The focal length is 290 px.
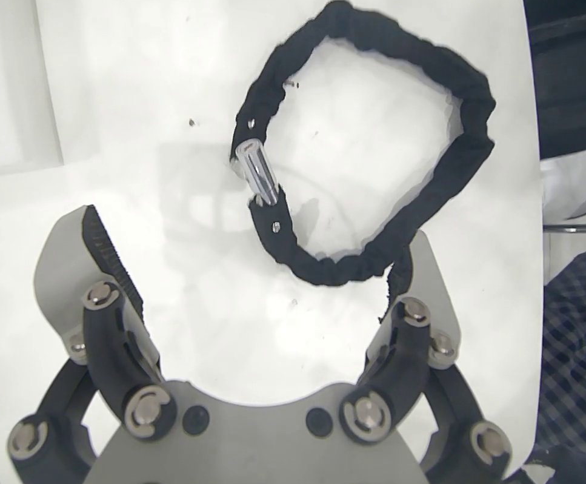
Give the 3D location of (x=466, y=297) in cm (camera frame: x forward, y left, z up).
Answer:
(29.0, -16.2, -5.1)

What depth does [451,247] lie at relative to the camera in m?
0.27

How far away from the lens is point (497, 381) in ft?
1.06

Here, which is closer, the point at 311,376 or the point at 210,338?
the point at 210,338

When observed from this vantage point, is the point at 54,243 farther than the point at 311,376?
No

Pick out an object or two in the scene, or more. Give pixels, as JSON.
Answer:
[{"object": "black fabric-sleeved chain lock", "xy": [471, 123]}]

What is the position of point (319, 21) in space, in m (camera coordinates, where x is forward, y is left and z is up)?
(0.189, -0.020, 0.152)

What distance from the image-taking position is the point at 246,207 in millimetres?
234

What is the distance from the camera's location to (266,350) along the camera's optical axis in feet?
0.89

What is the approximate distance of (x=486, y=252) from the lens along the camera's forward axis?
0.921 feet

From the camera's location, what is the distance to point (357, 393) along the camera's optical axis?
6.6 centimetres

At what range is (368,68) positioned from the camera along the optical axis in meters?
0.22

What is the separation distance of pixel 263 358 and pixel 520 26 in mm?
363

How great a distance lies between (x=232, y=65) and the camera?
0.20m

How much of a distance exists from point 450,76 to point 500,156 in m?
0.09

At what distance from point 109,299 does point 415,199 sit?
232 mm

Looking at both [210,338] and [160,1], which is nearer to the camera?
[160,1]

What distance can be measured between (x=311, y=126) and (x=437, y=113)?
106mm
